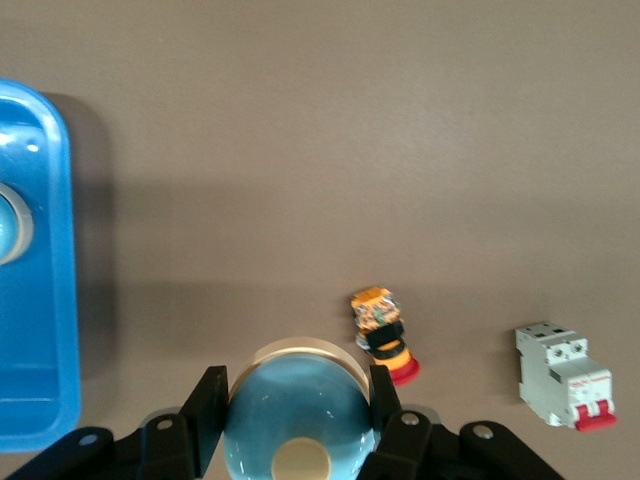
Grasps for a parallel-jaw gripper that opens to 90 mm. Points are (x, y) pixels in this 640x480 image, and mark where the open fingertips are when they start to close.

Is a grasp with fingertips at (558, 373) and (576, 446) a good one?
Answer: No

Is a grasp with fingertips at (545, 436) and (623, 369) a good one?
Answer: No

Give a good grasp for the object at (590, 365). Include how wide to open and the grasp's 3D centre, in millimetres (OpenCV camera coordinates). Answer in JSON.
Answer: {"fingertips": [[527, 417], [605, 347]], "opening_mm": 88, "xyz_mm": [206, 119, 323]}

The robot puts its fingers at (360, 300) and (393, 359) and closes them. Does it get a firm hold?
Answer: No

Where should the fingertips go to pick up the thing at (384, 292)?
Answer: [[343, 345], [410, 317]]

